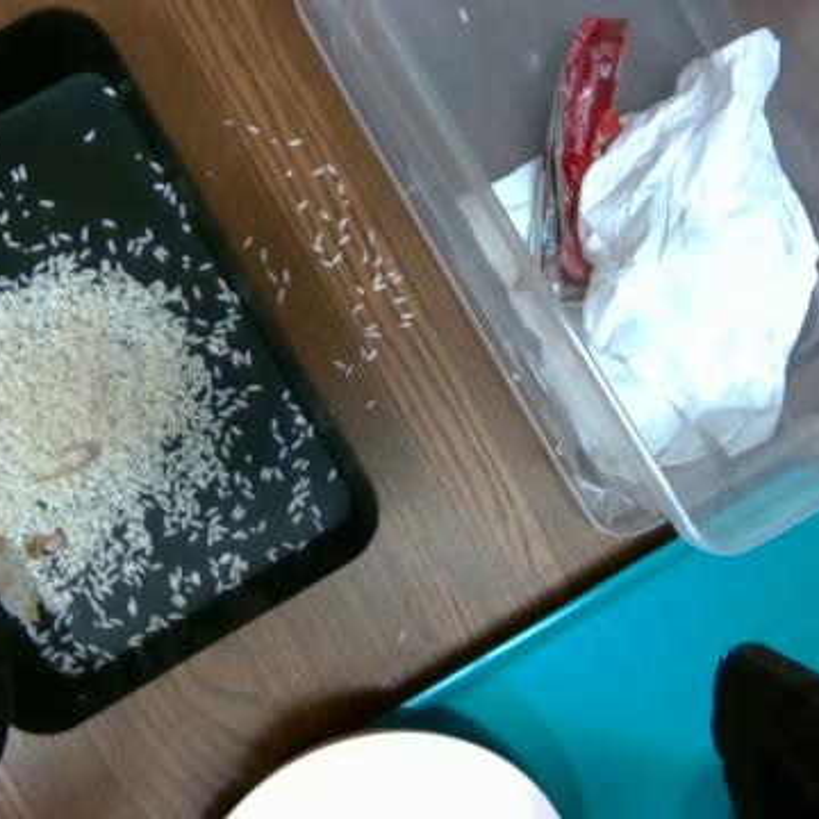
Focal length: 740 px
lateral correction for the black tray seen at (37, 83): Left 15.4cm.
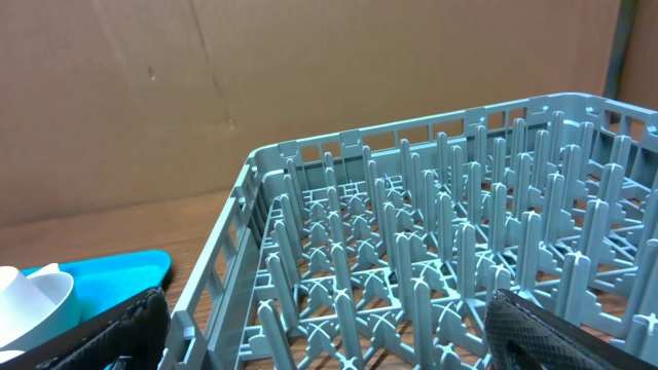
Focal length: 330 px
lateral correction for the white cup seen at (26, 303): Left 30.1cm.
